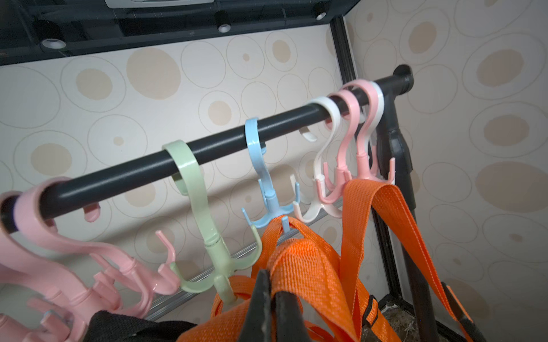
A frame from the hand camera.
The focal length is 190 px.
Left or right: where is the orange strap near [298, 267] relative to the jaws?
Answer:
right
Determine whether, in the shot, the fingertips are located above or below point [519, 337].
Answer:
above
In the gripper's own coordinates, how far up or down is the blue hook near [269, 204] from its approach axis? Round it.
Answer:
down: 3 centimetres
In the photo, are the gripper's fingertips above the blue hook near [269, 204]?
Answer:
no
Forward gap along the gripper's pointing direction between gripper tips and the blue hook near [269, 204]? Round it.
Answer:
9 centimetres
